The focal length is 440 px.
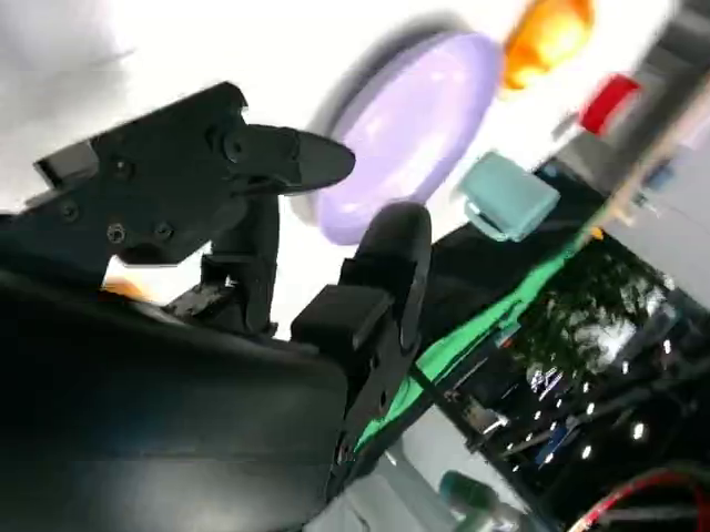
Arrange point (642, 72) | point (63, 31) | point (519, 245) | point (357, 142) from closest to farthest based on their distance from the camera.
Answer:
point (63, 31) < point (357, 142) < point (519, 245) < point (642, 72)

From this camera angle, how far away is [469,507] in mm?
1276

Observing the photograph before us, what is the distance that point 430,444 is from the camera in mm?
1541

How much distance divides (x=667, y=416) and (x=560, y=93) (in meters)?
4.683

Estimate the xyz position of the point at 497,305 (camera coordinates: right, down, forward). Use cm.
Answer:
(31.9, 7.9, 97.5)

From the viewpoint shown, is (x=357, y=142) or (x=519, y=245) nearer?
(x=357, y=142)

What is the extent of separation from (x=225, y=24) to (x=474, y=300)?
0.846 meters

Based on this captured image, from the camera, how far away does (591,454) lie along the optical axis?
4.507m

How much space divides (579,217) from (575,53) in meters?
0.779

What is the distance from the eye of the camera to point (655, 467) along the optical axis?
4176mm

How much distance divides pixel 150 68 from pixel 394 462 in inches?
59.93

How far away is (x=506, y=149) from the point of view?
574mm

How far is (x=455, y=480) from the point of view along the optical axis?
4.472 feet

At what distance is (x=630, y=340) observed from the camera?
13.450ft

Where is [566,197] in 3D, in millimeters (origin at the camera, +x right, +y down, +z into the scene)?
(531, -183, 1088)

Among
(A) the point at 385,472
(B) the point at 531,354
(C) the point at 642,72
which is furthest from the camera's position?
(B) the point at 531,354

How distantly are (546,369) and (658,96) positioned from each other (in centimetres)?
297.9

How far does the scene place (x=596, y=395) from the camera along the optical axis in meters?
4.411

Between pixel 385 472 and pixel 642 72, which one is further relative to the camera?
pixel 642 72

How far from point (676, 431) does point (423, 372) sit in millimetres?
4396

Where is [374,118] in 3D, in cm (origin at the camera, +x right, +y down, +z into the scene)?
(1.4, -11.1, 31.5)

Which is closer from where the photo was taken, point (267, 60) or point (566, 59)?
point (267, 60)

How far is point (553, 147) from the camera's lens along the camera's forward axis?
2.432ft
